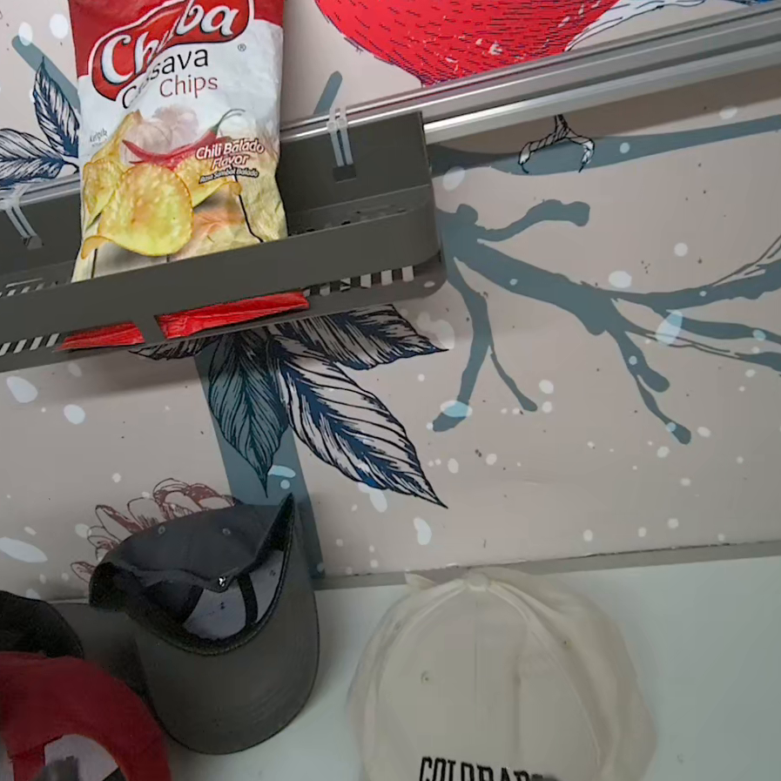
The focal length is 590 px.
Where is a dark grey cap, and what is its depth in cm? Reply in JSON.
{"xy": [210, 581], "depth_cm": 57.6}
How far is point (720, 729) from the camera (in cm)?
41.3
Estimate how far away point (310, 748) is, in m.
0.467
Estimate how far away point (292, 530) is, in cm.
55.1
